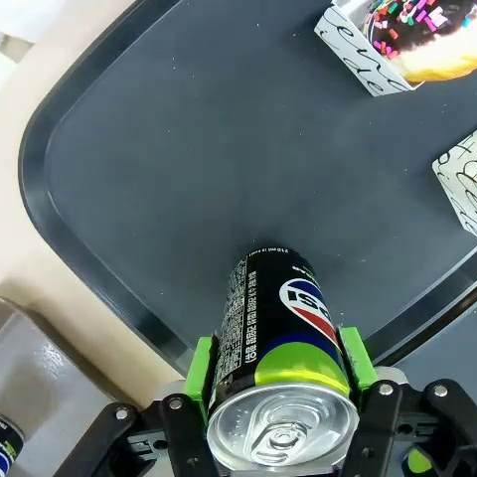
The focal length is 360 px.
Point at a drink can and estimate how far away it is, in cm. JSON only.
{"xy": [282, 411], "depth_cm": 9.9}
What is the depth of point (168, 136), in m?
0.18
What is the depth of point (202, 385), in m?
0.11
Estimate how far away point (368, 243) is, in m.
0.21
